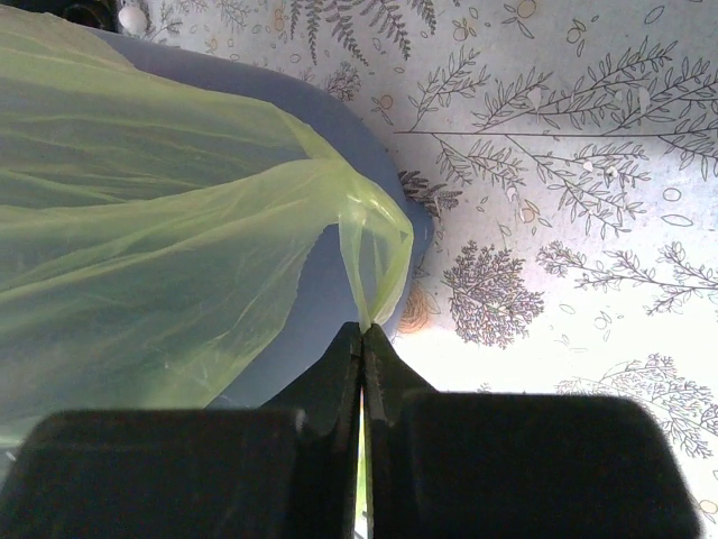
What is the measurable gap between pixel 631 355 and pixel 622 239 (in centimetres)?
5.7

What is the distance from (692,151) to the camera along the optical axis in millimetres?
177

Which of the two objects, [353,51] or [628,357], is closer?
[628,357]

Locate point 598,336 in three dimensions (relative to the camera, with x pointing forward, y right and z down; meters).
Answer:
(0.216, 0.119, 0.030)

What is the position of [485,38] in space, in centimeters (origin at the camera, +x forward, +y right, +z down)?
(21.4, 6.2, -11.8)

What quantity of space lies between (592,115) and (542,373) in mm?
133

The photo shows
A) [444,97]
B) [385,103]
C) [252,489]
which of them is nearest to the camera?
[252,489]

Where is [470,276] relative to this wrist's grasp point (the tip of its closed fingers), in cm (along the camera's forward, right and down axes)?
(10.2, 6.3, -1.8)

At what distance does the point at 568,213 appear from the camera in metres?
0.21

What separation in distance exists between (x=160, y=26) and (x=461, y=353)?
374 mm

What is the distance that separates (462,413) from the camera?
0.112ft

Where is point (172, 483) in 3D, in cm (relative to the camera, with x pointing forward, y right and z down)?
(3.1, -1.4, 1.5)

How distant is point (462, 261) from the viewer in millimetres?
252

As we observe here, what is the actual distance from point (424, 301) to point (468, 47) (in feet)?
0.47

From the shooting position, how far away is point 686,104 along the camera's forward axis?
0.17m

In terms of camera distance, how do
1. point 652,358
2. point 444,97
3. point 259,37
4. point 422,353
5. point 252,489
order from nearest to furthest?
point 252,489, point 652,358, point 444,97, point 422,353, point 259,37

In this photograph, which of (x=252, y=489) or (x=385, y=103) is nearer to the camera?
(x=252, y=489)

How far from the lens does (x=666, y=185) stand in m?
0.18

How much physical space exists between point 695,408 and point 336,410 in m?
0.20

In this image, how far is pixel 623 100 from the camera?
0.609 ft

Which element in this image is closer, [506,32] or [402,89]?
[506,32]

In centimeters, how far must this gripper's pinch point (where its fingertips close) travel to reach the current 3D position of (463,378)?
14.5

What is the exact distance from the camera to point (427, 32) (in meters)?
0.23

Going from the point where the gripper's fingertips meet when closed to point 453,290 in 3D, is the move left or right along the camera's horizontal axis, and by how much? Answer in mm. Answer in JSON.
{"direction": "right", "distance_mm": 56}

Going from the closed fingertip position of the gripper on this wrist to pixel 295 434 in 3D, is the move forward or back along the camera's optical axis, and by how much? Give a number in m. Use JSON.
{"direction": "back", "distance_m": 0.114}

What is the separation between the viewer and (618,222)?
0.20 metres
